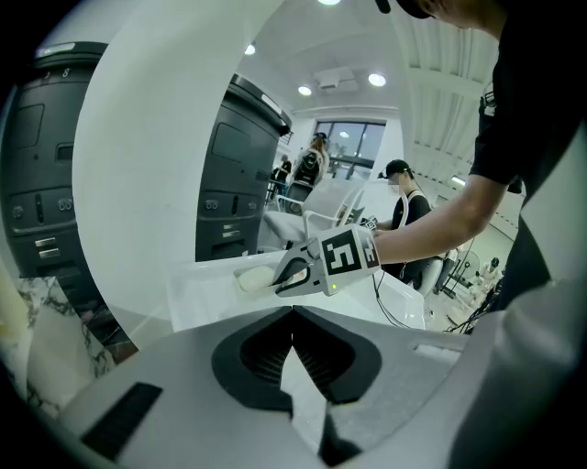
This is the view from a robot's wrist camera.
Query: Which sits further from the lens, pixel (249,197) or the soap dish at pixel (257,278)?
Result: pixel (249,197)
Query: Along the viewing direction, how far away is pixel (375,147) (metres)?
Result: 4.34
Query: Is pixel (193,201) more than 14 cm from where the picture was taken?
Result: yes
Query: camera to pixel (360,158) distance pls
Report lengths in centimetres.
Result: 479
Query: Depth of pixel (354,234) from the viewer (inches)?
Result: 6
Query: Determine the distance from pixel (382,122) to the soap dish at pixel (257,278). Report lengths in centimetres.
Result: 662
